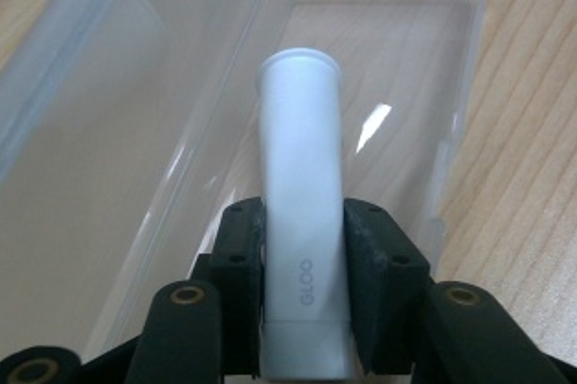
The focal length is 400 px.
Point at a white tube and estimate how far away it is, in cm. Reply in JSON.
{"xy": [298, 184], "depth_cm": 9.4}
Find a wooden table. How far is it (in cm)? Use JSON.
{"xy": [554, 166], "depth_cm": 11.1}
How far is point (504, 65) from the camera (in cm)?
12.7
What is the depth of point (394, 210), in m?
0.12
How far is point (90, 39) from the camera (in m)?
0.19
